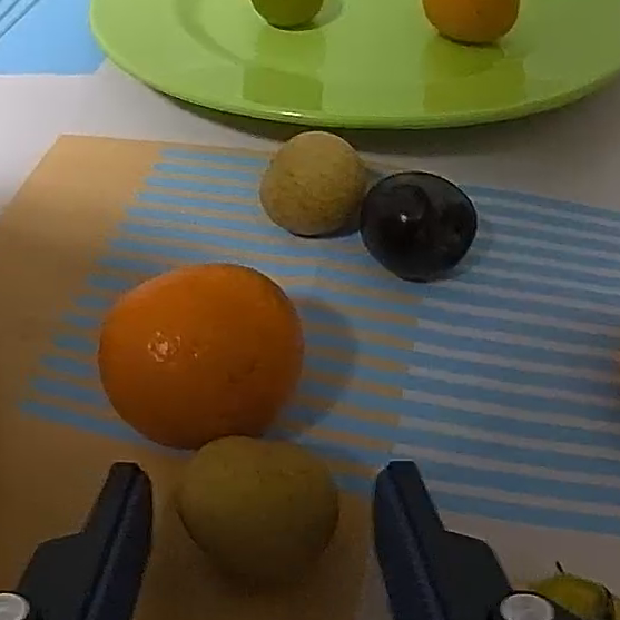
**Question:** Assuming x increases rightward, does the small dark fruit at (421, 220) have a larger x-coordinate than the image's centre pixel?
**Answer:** Yes.

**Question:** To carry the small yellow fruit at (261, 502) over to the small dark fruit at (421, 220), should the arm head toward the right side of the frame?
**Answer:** Yes.

